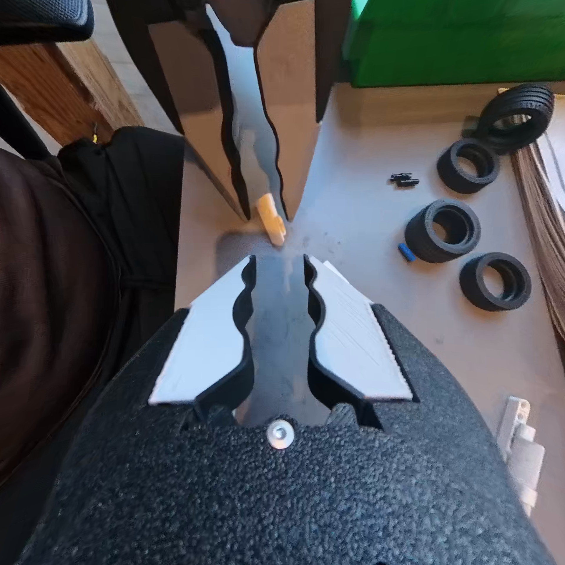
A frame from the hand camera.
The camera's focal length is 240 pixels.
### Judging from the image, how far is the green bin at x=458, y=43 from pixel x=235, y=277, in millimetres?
I get 251 millimetres.

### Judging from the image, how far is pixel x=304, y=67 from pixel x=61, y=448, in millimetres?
I get 321 millimetres.

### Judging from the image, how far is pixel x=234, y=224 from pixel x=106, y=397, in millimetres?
I get 137 millimetres.

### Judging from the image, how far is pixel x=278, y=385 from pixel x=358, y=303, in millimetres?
I get 90 millimetres.

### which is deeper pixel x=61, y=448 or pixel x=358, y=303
Pixel x=61, y=448 sits farther back.

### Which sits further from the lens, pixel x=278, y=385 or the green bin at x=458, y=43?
The green bin at x=458, y=43 is further away.

